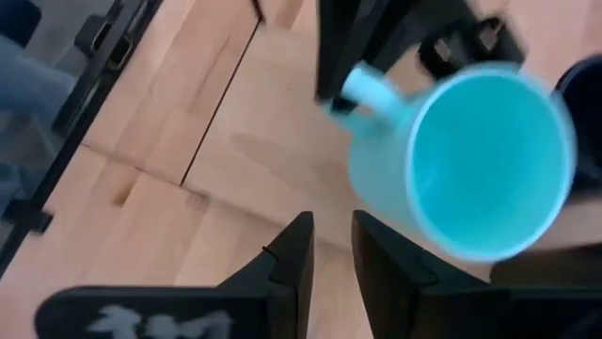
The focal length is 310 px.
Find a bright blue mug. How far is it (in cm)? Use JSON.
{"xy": [463, 152], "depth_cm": 17.6}
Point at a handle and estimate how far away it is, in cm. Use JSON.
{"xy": [369, 88], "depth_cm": 13.7}
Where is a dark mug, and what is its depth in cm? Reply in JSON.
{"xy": [579, 83], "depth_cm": 21.9}
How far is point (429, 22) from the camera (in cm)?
14.6
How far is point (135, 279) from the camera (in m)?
0.32
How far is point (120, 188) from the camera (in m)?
0.35
